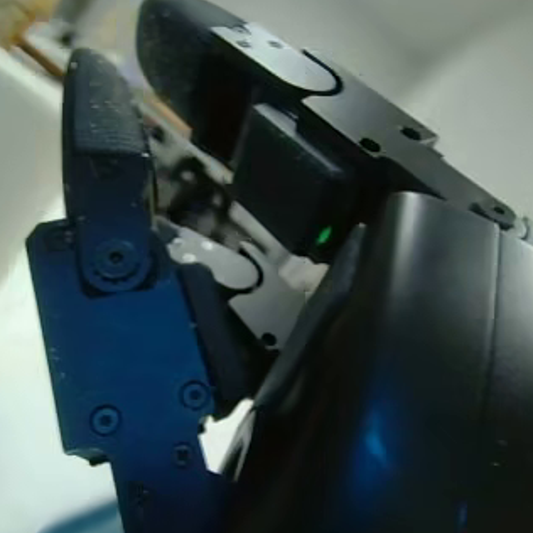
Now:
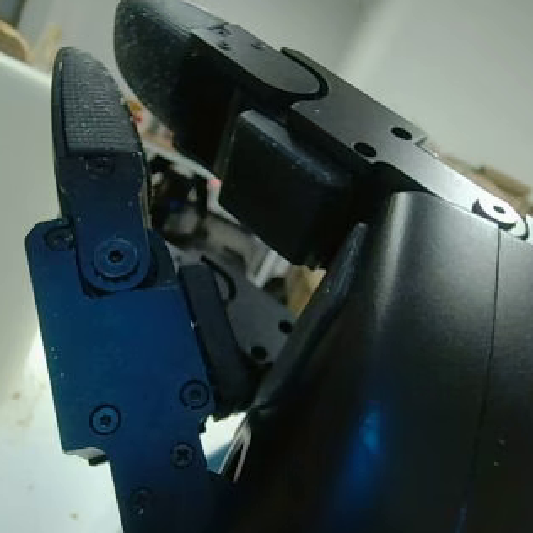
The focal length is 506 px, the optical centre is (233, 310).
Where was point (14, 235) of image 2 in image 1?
out of view
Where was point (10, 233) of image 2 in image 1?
out of view
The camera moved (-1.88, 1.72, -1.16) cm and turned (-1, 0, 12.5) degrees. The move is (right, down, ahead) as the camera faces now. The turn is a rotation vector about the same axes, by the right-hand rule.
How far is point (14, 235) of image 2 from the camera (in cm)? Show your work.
In image 1: out of view, so can't triangulate
Depth by eye ~ 20.7 cm
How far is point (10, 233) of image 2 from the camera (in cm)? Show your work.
In image 1: out of view, so can't triangulate
Depth by eye ~ 20.6 cm
